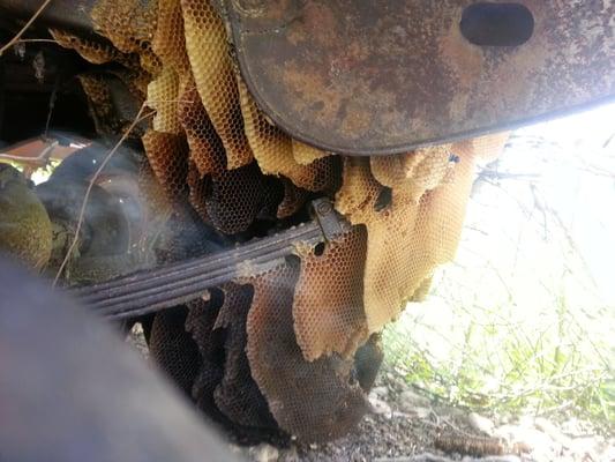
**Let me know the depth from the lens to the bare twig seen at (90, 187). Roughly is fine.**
1.07m

